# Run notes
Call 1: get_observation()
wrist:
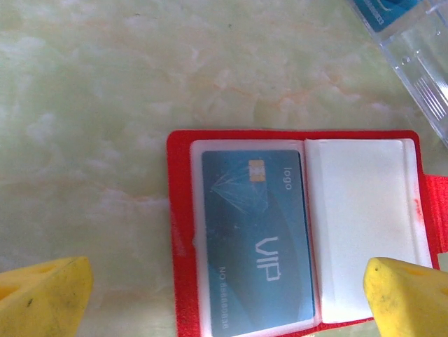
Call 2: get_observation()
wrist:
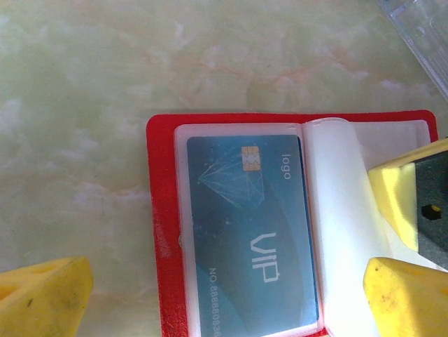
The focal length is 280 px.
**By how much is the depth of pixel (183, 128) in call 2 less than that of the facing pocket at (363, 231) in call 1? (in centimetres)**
3.3

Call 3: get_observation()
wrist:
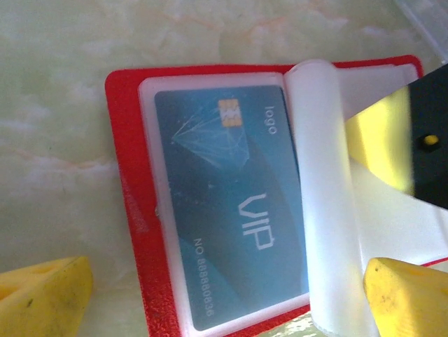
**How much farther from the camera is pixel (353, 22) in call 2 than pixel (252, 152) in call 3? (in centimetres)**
5.1

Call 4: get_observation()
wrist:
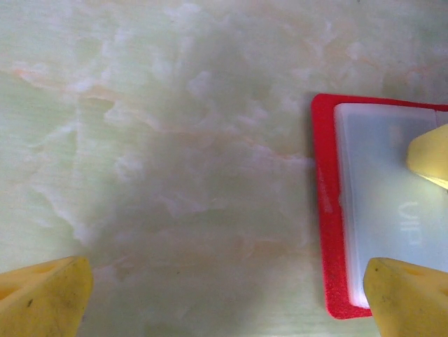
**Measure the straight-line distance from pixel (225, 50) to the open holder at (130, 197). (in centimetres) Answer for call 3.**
7.6

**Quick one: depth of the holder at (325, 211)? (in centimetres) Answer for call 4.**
13.0

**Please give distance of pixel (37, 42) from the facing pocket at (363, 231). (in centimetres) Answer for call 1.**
19.4

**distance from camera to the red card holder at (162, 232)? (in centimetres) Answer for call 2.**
11.4

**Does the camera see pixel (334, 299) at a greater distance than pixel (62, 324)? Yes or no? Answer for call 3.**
yes

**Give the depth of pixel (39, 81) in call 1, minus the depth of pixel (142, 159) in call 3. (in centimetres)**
2.9

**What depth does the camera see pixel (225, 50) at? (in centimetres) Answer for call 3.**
12.4

